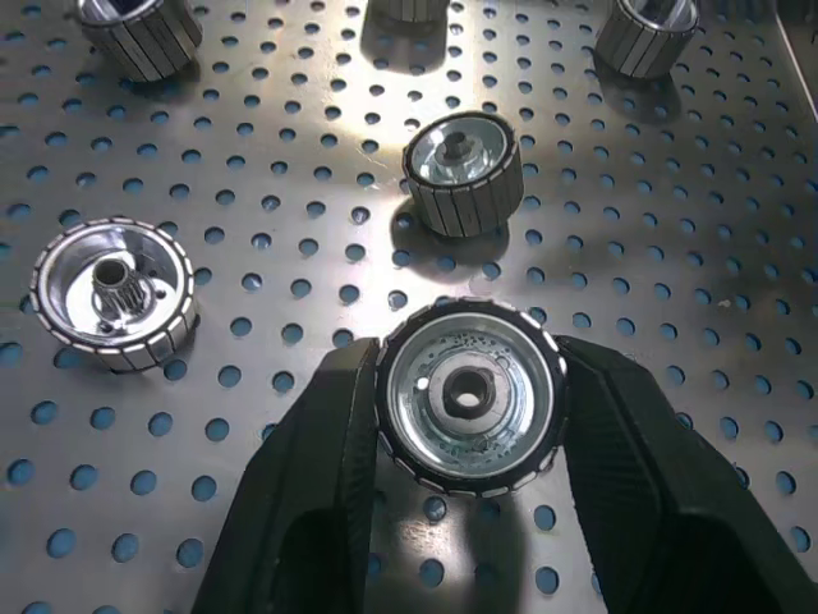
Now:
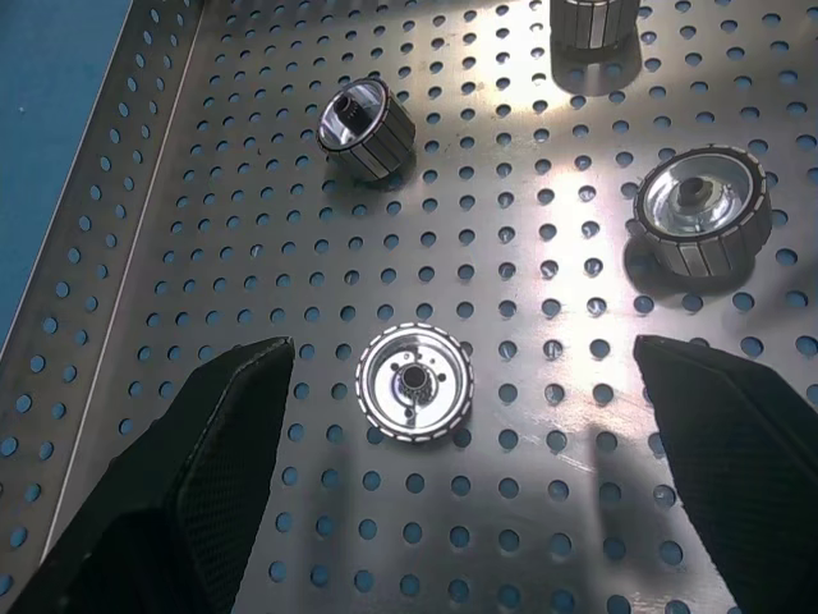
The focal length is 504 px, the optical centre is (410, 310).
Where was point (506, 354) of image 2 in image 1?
[249, 287]
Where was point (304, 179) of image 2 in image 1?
[54, 63]
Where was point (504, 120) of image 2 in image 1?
[303, 62]
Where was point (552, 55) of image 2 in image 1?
[366, 18]
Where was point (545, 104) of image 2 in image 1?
[348, 58]
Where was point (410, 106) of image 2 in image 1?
[207, 23]
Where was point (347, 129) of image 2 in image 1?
[112, 8]
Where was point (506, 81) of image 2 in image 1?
[316, 27]
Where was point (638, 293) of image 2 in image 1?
[398, 247]
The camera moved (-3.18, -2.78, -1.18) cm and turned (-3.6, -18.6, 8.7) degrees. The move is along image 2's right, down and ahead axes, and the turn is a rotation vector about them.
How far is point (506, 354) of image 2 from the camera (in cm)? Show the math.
Same point in image 1: (249, 287)
Lens distortion: small
Without the rotation = (249, 287) rotated by (3.6, 18.6, -8.7) degrees = (413, 268)
Shift in x = 413 - 506 = -93 px
Pixels from centre = 413 - 410 = 3 px
Depth = (focal length * move right - pixels from centre * move ahead) / shift = (504 * (-3.18) - 3 * (-1.18)) / (-93) = (-1602.72 - (-3.54)) / (-93) = -1599.18 / (-93) = 17.2 cm
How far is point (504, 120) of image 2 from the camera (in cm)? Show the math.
Same point in image 1: (303, 62)
Lens distortion: small
Without the rotation = (303, 62) rotated by (3.6, 18.6, -8.7) degrees = (428, 36)
Shift in y = 36 - 120 = -84 px
Pixels from centre = 36 - 310 = -274 px
Depth = (focal length * move down - pixels from centre * move ahead) / shift = (504 * (-2.78) - (-274) * (-1.18)) / (-84) = (-1401.12 - 323.32) / (-84) = -1724.44 / (-84) = 20.5 cm
